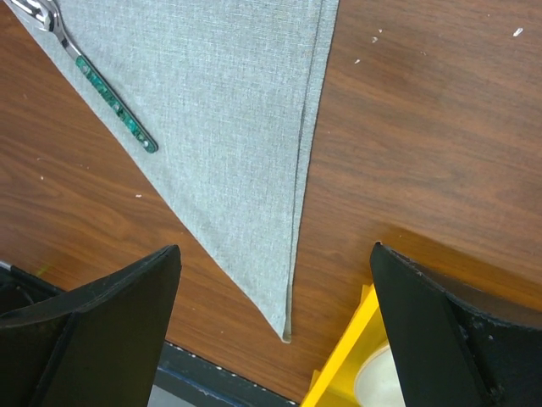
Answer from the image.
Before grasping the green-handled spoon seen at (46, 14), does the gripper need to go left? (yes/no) yes
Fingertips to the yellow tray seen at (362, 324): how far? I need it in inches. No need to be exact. approximately 7 inches
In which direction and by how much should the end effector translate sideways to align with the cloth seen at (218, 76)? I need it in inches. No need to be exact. left by 2 inches
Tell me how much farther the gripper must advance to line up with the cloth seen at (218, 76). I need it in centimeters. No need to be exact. approximately 20 centimeters
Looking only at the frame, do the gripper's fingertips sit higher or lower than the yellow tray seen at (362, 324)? higher
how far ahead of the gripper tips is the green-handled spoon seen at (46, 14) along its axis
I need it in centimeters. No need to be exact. approximately 28 centimeters
